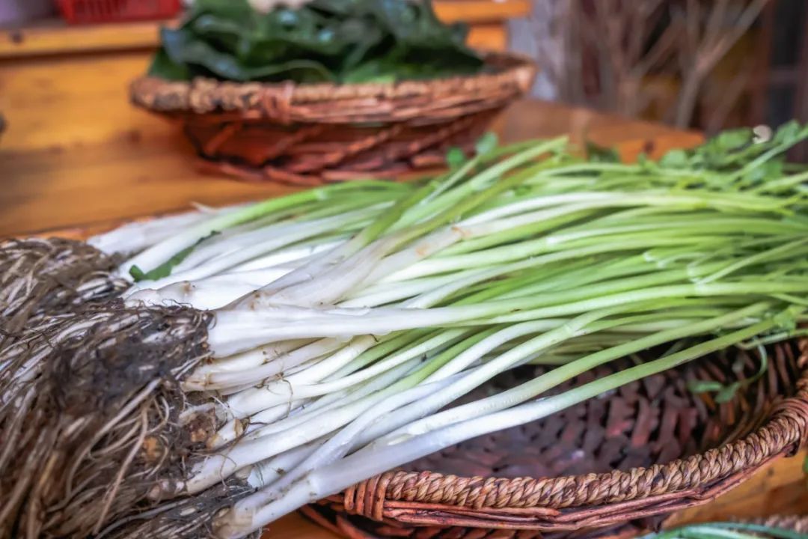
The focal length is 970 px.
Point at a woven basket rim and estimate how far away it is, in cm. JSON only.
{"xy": [326, 93], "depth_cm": 75.8}
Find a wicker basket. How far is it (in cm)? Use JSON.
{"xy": [334, 121], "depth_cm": 76.9}
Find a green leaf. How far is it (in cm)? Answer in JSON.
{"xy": [167, 264], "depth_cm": 59.6}
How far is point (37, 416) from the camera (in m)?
0.484
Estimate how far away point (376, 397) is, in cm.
55.1
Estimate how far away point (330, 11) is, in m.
0.904
